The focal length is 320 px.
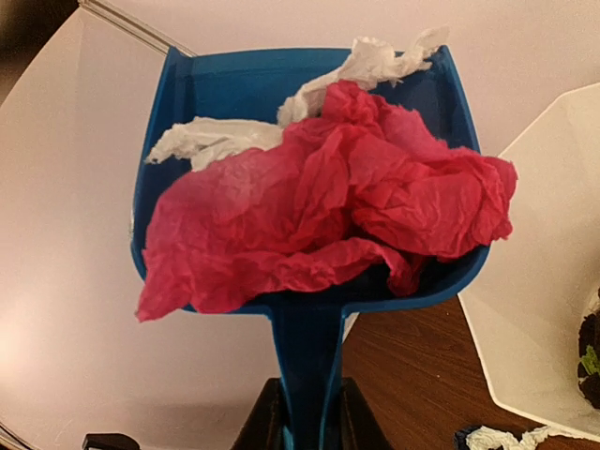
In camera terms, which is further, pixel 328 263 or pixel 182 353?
pixel 182 353

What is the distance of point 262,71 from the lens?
0.125m

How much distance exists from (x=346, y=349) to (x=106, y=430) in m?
0.619

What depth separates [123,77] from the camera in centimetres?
53.9

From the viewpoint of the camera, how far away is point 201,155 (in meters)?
0.101

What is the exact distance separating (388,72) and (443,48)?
0.101 feet

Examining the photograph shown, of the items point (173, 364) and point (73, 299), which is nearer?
point (73, 299)

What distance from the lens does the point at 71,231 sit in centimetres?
51.6

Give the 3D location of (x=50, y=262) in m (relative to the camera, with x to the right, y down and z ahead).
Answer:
(-0.518, 0.079, 0.500)

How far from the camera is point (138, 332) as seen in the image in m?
0.572

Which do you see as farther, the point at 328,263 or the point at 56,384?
the point at 56,384

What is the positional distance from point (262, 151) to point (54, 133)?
661 millimetres

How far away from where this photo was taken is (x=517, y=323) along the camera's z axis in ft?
0.656

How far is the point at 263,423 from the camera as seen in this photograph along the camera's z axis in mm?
64

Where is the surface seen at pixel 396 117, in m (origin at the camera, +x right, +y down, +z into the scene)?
(0.028, -0.032, 0.090)

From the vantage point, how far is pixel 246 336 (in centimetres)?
65.9

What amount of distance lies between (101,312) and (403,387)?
0.599 meters

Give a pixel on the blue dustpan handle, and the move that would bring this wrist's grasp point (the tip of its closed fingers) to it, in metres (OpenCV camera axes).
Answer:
(305, 367), offset (-0.002, -0.016, -0.014)
